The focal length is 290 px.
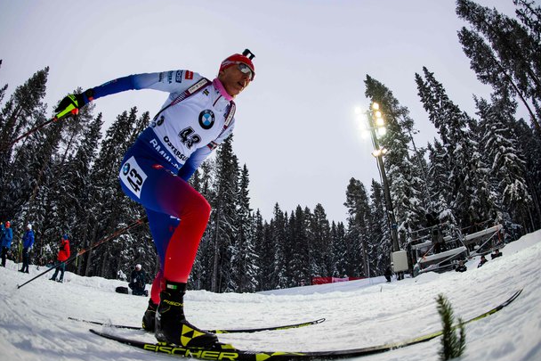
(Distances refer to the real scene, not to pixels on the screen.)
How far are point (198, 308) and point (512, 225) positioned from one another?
43.4 meters

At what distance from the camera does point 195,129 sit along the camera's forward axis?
8.68 feet

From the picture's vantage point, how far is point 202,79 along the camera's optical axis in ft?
8.84

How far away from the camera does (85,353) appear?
4.46 feet

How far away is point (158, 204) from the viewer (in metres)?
2.19

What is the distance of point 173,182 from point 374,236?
168ft

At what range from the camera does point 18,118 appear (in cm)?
2409

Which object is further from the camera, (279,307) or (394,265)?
(394,265)

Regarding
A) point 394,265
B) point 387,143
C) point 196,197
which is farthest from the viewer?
point 387,143

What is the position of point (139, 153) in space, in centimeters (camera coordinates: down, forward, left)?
(-23, 243, 113)

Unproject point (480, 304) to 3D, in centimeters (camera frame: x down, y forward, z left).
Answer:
(93, 219, -158)

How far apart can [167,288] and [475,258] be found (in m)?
15.0

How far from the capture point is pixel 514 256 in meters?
4.99

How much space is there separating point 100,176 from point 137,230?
635cm

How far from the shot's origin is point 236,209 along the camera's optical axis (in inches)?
1469

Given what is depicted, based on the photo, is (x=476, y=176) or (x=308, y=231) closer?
(x=476, y=176)

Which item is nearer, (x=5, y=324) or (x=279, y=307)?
(x=5, y=324)

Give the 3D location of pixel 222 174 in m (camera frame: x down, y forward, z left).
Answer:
(-0.70, 31.97, 5.36)

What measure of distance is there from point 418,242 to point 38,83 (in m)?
37.8

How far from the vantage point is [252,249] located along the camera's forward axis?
38.3 metres

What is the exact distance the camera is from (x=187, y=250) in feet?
6.57

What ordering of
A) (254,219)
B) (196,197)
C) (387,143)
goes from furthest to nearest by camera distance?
(254,219) > (387,143) > (196,197)

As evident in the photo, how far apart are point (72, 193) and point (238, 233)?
739 inches
